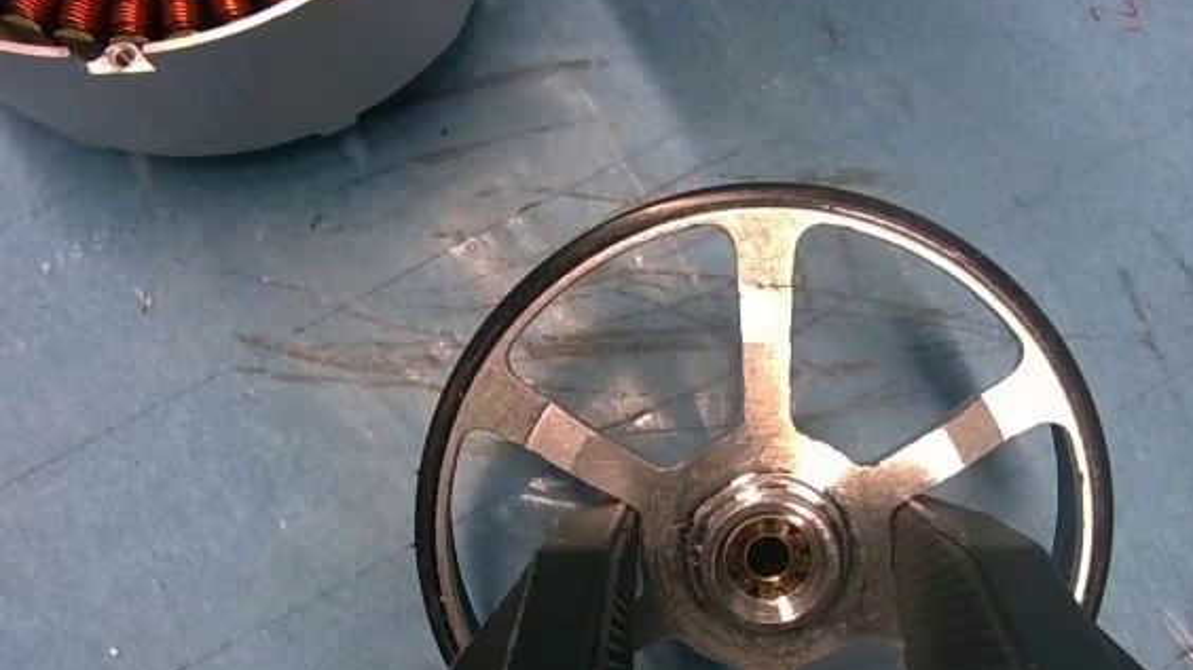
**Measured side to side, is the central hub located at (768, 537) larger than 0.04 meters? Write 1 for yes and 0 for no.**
0

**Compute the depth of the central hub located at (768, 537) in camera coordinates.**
0.096 meters

